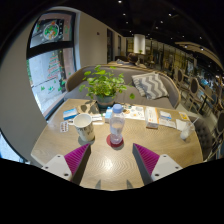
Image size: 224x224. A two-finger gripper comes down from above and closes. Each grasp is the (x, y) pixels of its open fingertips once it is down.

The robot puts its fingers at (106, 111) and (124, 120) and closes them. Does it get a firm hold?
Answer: No

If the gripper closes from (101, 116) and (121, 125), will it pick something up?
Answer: No

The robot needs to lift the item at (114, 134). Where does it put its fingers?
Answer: [[110, 107], [128, 115]]

